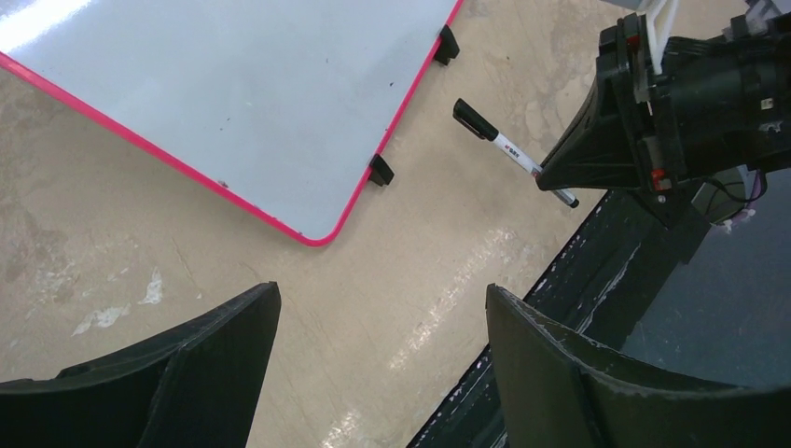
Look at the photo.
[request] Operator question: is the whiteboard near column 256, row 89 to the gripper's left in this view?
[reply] Yep
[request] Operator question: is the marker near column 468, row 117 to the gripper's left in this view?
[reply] Nope
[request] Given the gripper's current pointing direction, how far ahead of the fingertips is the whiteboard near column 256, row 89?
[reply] About 17.4cm along the axis.
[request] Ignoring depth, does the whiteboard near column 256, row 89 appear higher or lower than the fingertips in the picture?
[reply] The whiteboard near column 256, row 89 is higher in the picture.
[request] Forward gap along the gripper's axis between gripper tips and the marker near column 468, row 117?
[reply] 19.0cm.
